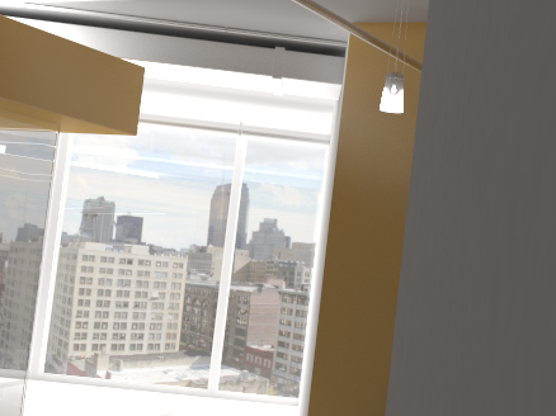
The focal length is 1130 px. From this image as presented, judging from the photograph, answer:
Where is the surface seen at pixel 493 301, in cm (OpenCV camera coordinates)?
(25, 11, 128)

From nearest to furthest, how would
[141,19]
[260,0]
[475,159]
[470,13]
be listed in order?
[475,159] < [470,13] < [260,0] < [141,19]

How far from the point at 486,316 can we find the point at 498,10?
434 mm

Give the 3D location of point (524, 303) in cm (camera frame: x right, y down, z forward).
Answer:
(24, 10, 110)

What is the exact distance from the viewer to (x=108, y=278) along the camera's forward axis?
61.4 ft

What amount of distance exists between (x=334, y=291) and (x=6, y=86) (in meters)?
3.43

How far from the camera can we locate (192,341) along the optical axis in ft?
61.0

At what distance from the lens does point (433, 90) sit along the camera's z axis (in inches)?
87.9

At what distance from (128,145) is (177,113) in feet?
3.54

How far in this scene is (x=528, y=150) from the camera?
1.17 m

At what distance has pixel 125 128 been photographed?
11.4m

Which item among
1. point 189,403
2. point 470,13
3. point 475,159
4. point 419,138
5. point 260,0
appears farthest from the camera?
point 189,403

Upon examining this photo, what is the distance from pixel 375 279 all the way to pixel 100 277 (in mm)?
9222

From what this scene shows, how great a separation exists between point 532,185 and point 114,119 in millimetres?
10337

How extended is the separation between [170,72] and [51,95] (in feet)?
7.14

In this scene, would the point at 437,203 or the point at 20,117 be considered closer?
the point at 437,203

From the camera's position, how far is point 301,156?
739 inches

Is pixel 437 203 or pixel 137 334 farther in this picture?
pixel 137 334

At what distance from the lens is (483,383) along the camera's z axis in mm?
1287

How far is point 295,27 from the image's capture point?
36.8 ft

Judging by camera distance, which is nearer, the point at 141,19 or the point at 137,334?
the point at 141,19

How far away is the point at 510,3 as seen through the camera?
1.39 meters

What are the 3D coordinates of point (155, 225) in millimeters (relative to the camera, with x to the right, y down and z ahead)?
(-1992, 281, 18736)
